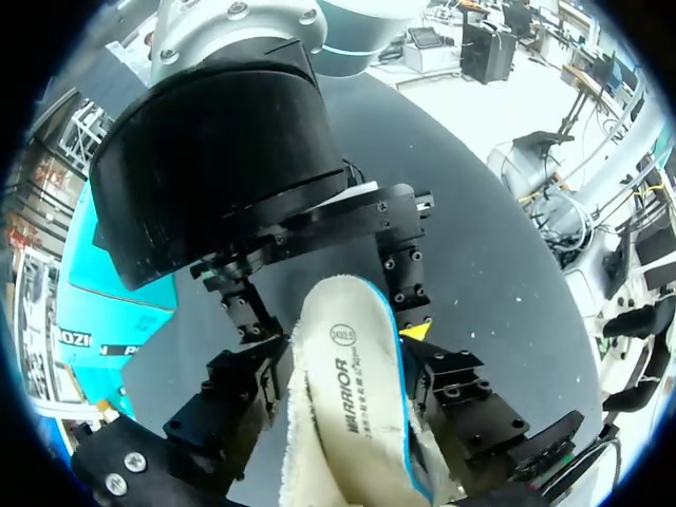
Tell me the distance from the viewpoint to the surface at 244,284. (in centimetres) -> 11.8 cm
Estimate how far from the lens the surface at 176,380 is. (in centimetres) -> 18.3 cm
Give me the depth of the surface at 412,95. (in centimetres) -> 124.1 cm
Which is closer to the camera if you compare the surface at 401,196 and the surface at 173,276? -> the surface at 401,196
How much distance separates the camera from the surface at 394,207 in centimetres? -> 8.6 cm
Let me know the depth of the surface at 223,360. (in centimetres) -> 7.5 cm
